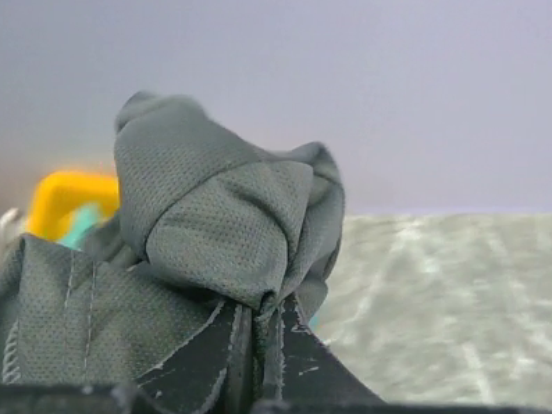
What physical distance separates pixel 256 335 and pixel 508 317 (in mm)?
616

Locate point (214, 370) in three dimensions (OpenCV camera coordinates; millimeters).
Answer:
(-10, 26, 85)

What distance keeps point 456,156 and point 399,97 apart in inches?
5.29

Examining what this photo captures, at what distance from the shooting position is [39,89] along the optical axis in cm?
43.9

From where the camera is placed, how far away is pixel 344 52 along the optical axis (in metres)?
0.438

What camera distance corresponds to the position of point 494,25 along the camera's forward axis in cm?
43.0

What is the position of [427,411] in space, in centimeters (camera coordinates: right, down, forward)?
(0.9, 1.2, 3.2)

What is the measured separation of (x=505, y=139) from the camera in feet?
1.877

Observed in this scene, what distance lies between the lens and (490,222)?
2.316 feet

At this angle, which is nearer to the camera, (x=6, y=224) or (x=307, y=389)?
(x=307, y=389)

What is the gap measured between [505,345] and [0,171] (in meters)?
0.575

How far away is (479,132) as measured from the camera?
21.90 inches

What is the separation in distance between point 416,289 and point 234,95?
32.6 cm

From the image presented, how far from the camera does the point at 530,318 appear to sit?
2.116ft

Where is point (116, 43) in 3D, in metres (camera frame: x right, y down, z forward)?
(-0.117, -0.120, 0.407)

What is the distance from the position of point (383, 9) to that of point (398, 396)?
1.277ft

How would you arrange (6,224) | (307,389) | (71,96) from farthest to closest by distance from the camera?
(6,224)
(71,96)
(307,389)

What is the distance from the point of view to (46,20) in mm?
381

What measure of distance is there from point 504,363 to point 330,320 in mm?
210

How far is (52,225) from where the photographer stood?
1.785 feet

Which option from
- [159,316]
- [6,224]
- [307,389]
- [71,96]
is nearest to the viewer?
[307,389]

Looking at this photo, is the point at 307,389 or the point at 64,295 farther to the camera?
the point at 64,295

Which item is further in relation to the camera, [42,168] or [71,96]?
[42,168]
